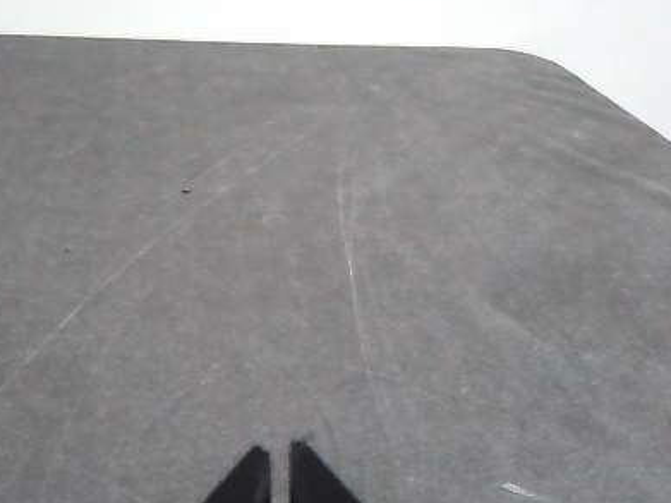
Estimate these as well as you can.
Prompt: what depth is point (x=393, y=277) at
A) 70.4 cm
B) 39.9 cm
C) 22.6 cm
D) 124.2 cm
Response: B) 39.9 cm

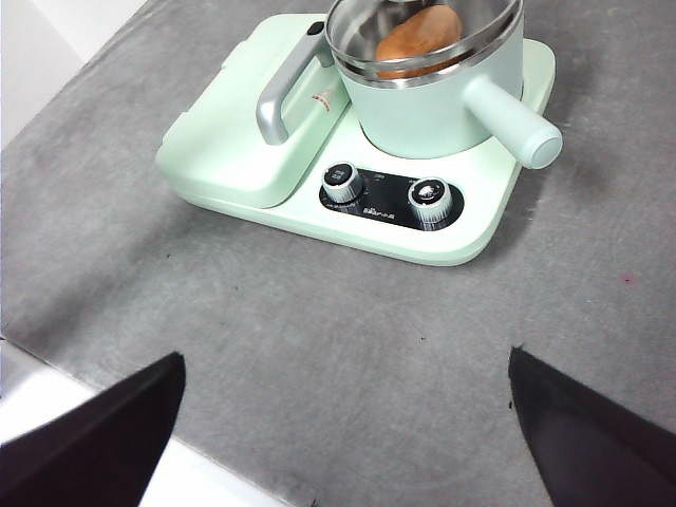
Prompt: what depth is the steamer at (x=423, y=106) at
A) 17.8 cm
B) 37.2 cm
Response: B) 37.2 cm

